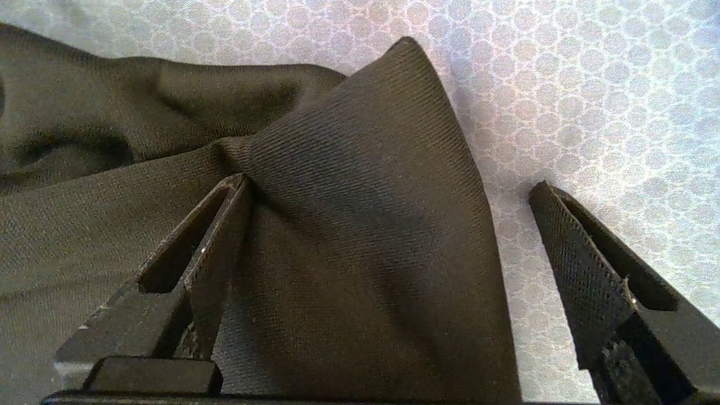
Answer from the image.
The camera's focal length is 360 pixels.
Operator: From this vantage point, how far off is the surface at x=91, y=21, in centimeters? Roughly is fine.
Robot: 12 cm.
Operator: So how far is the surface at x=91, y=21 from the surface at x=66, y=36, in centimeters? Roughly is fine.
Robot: 1 cm.
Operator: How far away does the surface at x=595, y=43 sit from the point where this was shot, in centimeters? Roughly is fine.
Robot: 11 cm.
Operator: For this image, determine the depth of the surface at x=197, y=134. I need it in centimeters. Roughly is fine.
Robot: 12 cm.
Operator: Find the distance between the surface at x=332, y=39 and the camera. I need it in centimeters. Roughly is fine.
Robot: 12 cm.
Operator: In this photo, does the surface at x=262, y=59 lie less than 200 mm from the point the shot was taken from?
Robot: Yes.
